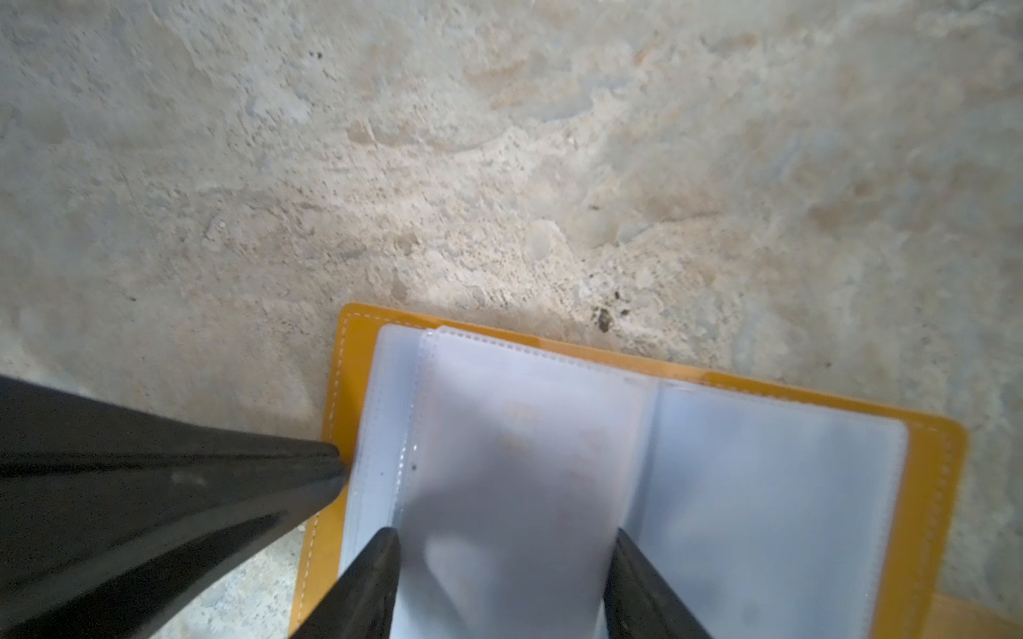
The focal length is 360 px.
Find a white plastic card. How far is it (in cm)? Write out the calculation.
Position in the image: (520, 449)
Endpoints: (353, 469), (878, 575)
Span in pixels = √((878 − 353)² + (575 − 469)²) = 536 px
Real span ≈ 13.9 cm
Distance = focal length × real span ÷ span in pixels = 360 × 13.9 ÷ 536 = 9.3 cm
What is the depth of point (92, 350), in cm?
11.8
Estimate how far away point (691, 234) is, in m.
0.099
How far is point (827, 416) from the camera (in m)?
0.090
